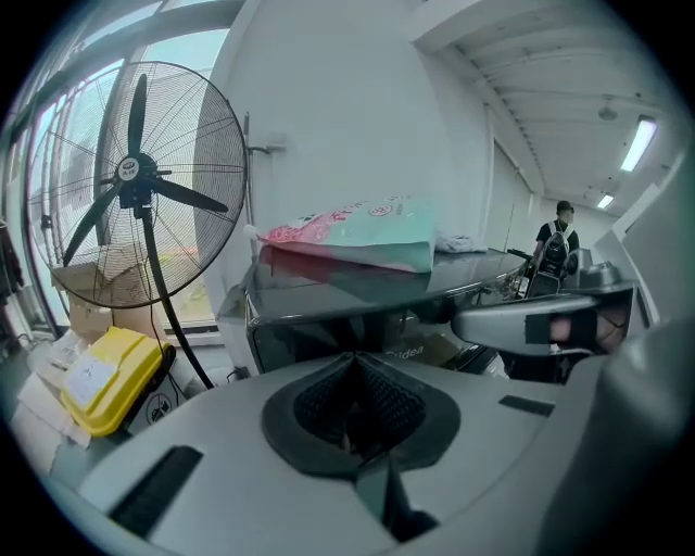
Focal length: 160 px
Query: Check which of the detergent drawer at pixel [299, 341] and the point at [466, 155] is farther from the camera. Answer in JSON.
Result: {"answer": "point at [466, 155]"}
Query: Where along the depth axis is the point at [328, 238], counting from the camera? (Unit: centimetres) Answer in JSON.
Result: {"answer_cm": 16.2}
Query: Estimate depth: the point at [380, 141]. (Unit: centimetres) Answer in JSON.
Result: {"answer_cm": 72.9}
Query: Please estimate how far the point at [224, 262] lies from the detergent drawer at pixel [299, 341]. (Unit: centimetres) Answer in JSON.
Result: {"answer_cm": 72.4}
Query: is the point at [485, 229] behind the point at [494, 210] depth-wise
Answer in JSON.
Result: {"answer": false}
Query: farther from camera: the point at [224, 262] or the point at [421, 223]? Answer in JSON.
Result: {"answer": "point at [224, 262]"}
